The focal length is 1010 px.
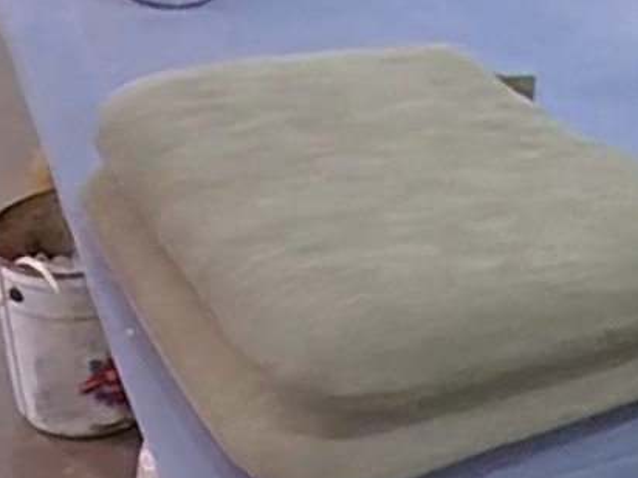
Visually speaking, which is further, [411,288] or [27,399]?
[27,399]

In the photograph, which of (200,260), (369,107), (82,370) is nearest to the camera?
(200,260)

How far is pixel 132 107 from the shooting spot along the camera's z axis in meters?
0.796

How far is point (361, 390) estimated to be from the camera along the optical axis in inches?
22.74

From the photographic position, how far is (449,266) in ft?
1.998

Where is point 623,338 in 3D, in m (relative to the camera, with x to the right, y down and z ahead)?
(0.196, 0.064, 0.649)

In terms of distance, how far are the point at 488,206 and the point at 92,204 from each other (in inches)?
13.25

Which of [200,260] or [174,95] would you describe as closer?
[200,260]

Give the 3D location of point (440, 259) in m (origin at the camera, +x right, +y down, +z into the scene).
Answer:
(0.074, 0.012, 0.613)

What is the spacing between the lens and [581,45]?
1.235 meters

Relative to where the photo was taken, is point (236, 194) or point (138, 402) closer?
point (236, 194)

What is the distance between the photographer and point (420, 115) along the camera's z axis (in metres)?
0.842

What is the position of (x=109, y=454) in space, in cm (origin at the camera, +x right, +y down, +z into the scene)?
(-38.5, 39.5, 183.5)

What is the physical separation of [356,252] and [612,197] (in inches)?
8.46

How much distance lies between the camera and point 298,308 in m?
0.591

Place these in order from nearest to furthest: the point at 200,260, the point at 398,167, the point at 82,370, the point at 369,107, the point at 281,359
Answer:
the point at 281,359
the point at 200,260
the point at 398,167
the point at 369,107
the point at 82,370

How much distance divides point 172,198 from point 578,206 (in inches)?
11.31

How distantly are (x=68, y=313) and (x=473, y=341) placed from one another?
1127 millimetres

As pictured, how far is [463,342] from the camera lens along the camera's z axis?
58.8cm

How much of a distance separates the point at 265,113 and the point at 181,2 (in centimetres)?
73.3

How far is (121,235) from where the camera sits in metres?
0.777

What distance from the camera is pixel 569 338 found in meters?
0.624

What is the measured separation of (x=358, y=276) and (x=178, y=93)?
0.890ft
